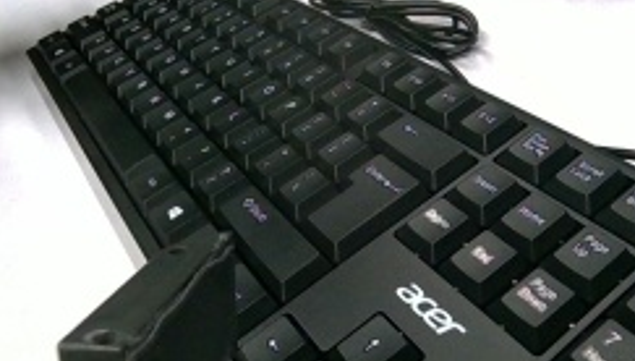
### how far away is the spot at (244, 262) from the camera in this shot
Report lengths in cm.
approximately 17.9 cm

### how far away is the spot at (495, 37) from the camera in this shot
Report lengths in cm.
approximately 26.3 cm

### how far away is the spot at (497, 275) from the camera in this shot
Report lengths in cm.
approximately 14.3 cm

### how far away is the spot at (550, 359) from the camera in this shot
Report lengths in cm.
approximately 12.3 cm

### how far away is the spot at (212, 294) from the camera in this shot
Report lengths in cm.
approximately 7.6 cm

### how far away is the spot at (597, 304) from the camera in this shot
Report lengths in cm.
approximately 12.9 cm

